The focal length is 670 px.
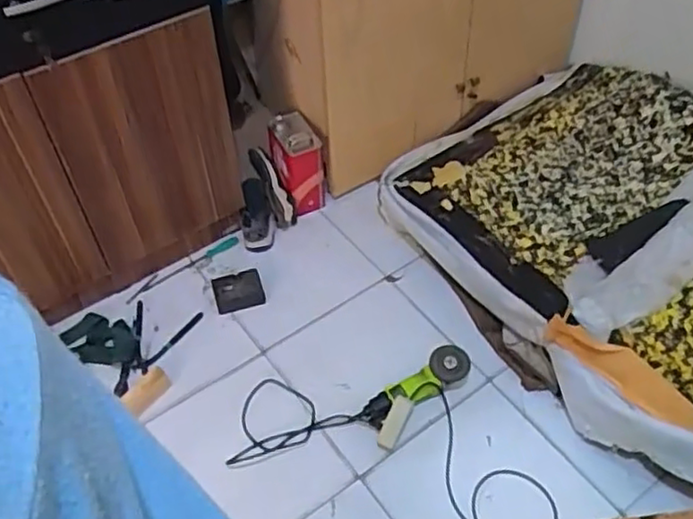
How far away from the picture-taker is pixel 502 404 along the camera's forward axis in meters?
1.539

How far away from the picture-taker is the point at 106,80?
1301mm

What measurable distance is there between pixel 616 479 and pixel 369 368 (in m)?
0.579

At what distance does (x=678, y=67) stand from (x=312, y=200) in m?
1.096

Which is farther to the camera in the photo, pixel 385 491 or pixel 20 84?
pixel 385 491

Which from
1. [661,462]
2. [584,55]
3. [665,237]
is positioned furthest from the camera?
[584,55]

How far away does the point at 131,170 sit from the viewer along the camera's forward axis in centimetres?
149.9

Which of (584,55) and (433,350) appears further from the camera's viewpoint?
(584,55)

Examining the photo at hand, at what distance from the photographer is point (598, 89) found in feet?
6.521

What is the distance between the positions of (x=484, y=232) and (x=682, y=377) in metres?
0.544

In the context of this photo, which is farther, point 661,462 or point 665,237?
point 665,237

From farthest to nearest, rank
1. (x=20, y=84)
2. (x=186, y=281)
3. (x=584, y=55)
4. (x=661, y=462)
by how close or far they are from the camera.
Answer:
(x=584, y=55), (x=186, y=281), (x=661, y=462), (x=20, y=84)

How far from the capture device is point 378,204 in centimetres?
183.1

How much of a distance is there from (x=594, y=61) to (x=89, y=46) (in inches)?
60.71

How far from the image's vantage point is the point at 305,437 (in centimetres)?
146.7

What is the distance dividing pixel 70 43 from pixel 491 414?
3.765 ft

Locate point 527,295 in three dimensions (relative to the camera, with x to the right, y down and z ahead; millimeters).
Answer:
(421, 84, 1560)

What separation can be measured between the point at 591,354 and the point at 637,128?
74.4 cm

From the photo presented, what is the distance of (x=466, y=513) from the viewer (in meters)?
1.387

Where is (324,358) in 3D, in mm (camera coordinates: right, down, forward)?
(-52, 233, 1585)

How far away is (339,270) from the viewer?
5.758 feet

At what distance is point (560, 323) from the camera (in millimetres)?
1409

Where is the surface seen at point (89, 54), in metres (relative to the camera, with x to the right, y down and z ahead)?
(-0.470, -0.375, 1.228)
